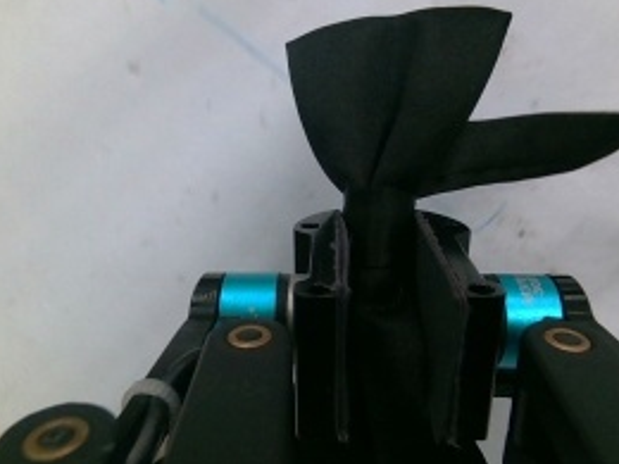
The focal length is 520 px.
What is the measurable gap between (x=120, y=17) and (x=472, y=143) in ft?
0.512

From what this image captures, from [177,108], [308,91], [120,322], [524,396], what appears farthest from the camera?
[177,108]

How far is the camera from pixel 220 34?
18.2cm

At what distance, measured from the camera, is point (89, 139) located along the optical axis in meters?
0.177

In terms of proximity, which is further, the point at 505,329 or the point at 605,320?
the point at 605,320

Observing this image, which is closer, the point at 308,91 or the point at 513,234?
the point at 308,91

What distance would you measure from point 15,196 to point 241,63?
0.087m

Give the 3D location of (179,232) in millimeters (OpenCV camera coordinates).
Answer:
(-40, 0, 161)

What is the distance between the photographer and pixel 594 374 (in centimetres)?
6.3

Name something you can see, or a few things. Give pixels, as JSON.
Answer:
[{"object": "black bow tie", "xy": [398, 77]}]

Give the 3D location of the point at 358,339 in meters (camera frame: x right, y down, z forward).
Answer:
(0.008, 0.018, 0.086)

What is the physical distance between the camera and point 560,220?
0.145m

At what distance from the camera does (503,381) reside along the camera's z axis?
0.258 ft

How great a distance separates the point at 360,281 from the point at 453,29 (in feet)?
0.152

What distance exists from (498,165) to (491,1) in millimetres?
109

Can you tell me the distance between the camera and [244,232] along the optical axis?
0.158 meters

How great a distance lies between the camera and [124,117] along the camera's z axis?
0.582 feet

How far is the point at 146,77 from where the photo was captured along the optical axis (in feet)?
0.594
